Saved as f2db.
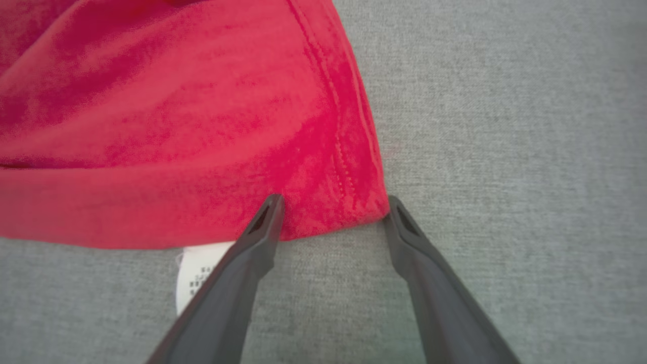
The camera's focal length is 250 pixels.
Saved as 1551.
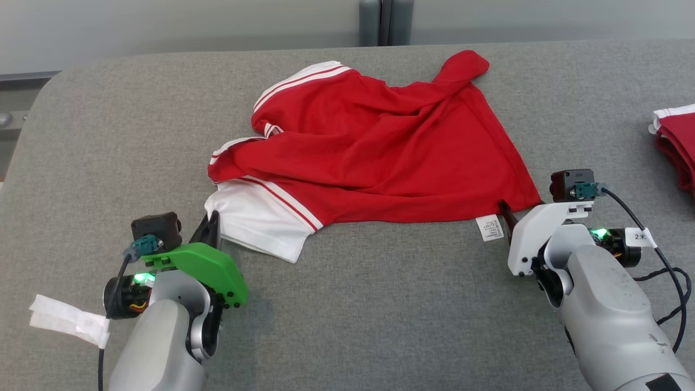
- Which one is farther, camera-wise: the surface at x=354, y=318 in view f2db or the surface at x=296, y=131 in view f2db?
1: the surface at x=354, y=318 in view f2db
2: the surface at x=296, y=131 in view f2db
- 2
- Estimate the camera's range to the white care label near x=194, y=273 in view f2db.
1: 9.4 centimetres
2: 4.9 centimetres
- 1
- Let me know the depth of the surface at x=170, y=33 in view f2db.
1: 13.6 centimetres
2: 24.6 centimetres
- 1
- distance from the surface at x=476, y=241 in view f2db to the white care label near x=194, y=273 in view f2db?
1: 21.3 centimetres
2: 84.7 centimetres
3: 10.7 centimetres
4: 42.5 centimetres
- 3
